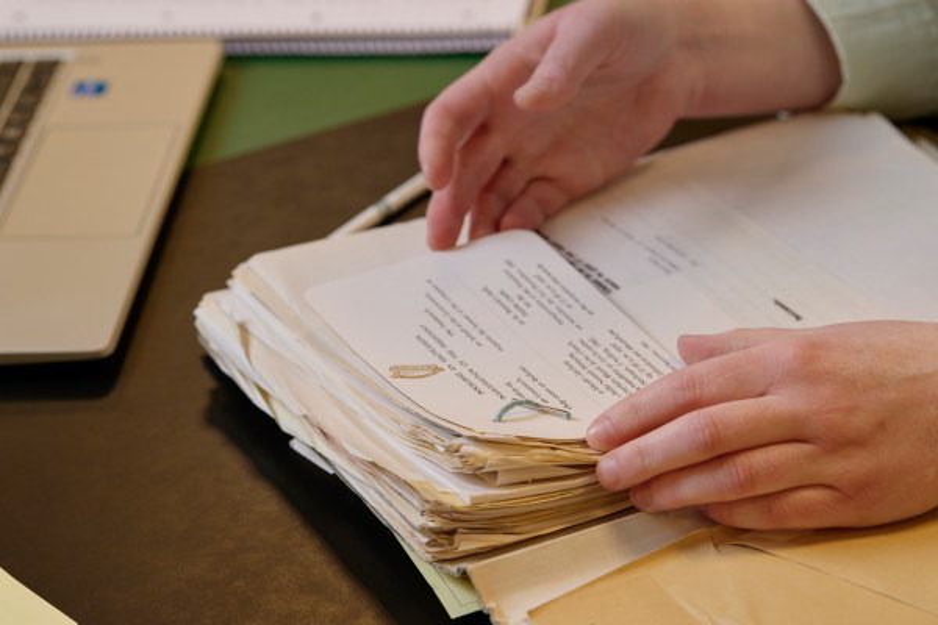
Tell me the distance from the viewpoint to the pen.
around 97.1cm
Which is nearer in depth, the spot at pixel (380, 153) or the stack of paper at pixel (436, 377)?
the stack of paper at pixel (436, 377)
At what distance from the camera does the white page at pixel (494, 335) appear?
around 80.8cm
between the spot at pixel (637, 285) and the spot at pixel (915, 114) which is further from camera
the spot at pixel (915, 114)
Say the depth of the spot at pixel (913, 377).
around 75.0cm
